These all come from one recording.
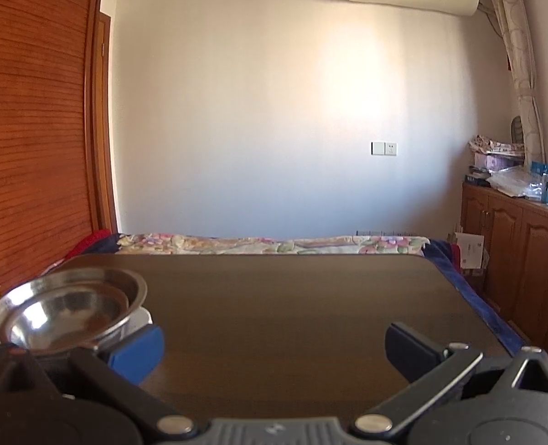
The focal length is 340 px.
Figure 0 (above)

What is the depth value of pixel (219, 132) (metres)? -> 2.21
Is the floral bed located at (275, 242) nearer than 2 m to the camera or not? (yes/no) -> yes
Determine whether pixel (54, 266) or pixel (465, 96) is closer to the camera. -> pixel (54, 266)
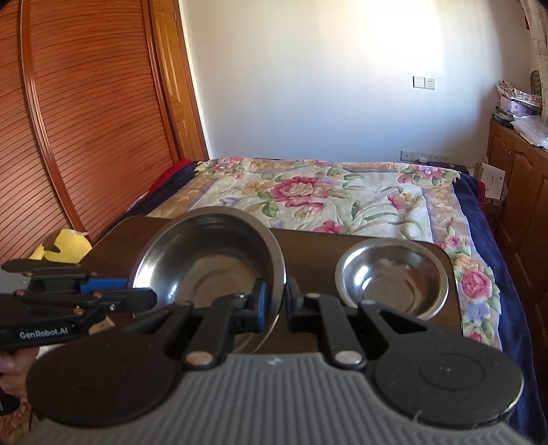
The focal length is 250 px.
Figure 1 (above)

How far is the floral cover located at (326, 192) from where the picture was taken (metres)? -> 1.07
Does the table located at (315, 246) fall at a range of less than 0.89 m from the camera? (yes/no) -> yes
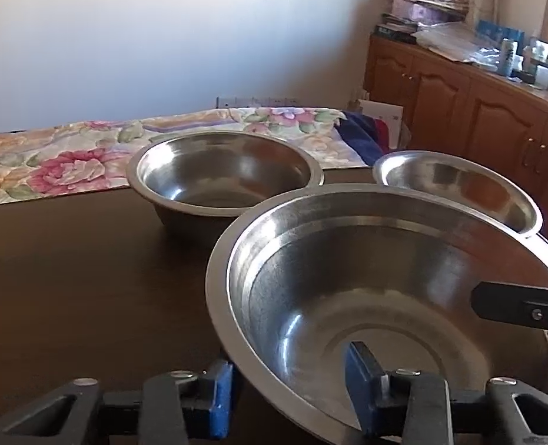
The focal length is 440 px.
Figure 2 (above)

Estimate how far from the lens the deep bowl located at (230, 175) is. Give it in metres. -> 0.32
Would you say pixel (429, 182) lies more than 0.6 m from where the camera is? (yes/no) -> no
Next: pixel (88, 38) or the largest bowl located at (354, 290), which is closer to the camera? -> largest bowl located at (354, 290)
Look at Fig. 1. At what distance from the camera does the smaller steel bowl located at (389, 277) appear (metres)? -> 0.28
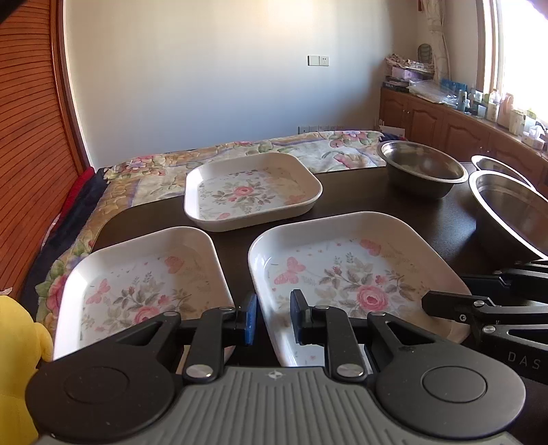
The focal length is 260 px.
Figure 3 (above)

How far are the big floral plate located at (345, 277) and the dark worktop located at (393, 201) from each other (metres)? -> 0.14
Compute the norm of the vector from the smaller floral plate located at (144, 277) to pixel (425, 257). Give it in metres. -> 0.24
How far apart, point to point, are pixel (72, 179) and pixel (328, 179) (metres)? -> 1.02
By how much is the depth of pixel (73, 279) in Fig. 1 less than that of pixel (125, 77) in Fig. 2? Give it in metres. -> 1.66
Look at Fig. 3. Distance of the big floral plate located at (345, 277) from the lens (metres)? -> 0.19
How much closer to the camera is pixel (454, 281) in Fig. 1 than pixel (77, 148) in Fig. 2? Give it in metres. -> 0.79
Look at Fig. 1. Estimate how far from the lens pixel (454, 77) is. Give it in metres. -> 1.27
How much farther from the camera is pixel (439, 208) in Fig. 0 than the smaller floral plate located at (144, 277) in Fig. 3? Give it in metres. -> 1.94
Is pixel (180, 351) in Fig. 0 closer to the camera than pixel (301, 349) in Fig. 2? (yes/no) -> no
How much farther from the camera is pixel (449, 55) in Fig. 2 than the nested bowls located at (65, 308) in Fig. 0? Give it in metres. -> 1.26
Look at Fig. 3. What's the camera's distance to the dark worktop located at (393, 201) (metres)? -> 0.28
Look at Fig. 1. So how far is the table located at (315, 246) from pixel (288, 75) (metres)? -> 1.82
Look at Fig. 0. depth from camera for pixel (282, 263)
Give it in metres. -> 0.54
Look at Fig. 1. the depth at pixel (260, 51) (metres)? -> 1.68
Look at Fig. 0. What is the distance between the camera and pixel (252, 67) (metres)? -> 2.10
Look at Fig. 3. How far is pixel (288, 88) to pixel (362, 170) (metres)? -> 1.72
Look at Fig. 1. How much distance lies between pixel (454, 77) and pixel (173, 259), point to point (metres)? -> 2.07
